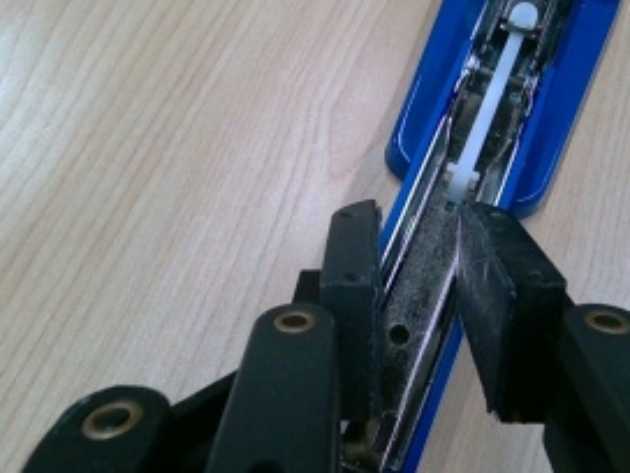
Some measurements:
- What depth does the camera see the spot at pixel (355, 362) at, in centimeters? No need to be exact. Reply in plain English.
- The spot at pixel (355, 362) appears at a camera distance of 8 centimeters.
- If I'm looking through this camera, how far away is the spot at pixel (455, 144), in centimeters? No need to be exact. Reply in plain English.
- Relative to the camera, the spot at pixel (455, 144) sits at a depth of 12 centimeters.
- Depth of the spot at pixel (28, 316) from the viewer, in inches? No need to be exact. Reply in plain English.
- Seen from the camera, the spot at pixel (28, 316) lies at a depth of 6 inches.
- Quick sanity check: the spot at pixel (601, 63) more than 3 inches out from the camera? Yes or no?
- yes
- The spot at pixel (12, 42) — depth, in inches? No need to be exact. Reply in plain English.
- The spot at pixel (12, 42) has a depth from the camera of 7 inches.
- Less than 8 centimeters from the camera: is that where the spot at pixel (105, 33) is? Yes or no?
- no
